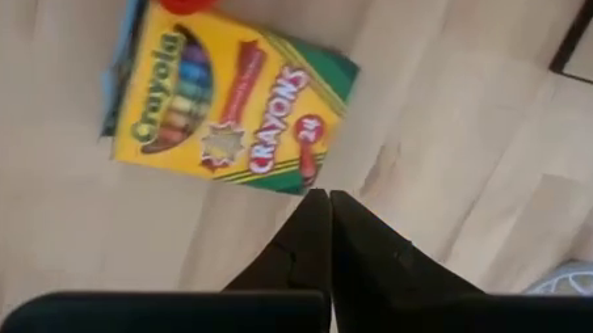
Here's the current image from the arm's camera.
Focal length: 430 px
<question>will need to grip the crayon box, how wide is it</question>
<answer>Probably around 7.4 cm.</answer>
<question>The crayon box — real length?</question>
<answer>It measures roughly 11.1 cm.</answer>
